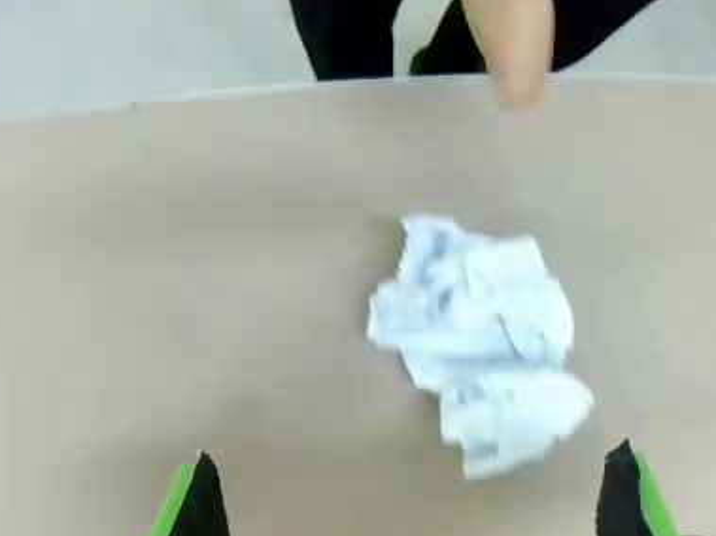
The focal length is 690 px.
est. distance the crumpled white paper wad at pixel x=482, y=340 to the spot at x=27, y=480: 14 centimetres
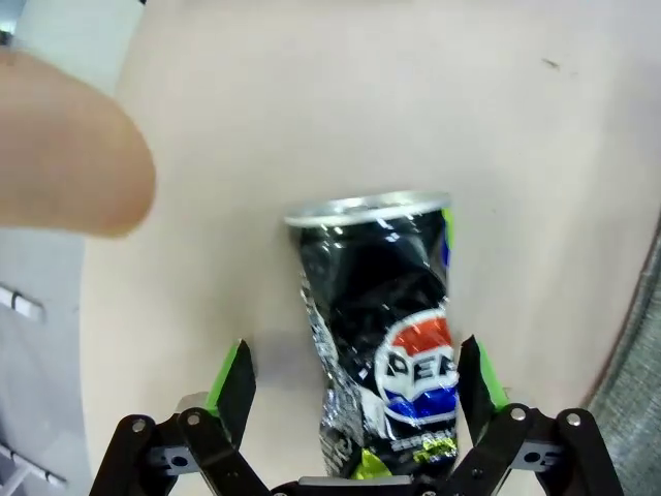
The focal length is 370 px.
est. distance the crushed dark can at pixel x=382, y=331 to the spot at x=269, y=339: 6 centimetres
